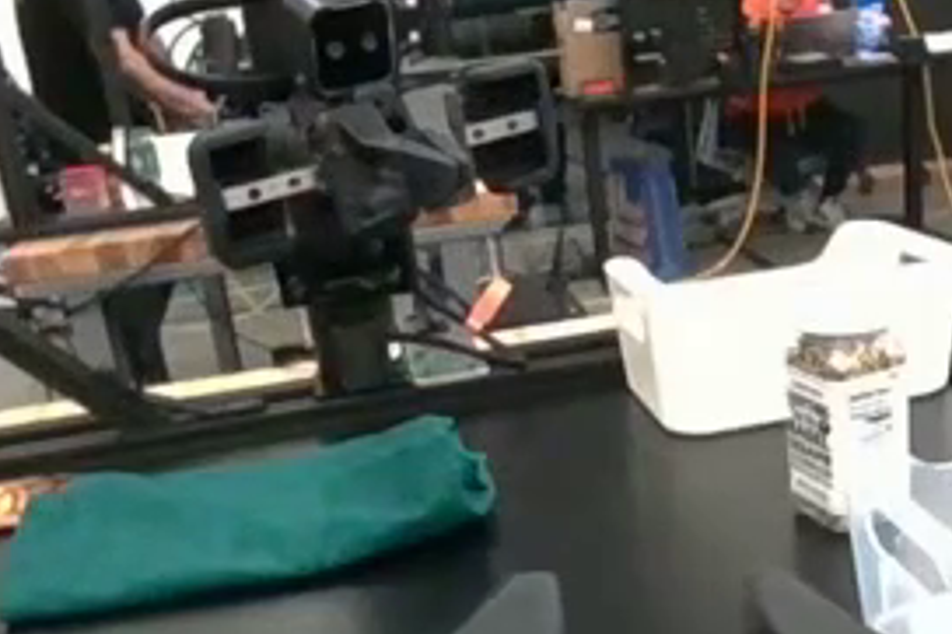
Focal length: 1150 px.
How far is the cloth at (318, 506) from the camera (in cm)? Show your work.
Real span ≈ 24.7 cm
Edges: (5, 562), (488, 477)
Apparent span = √((488 − 5)² + (562 − 477)²) = 490 px
Distance from the camera = focal length × real span / apparent span = 1150 × 24.7 / 490 = 58.0 cm
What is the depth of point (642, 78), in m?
3.234
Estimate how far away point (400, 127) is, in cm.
55.1
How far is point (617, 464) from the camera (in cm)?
64.7
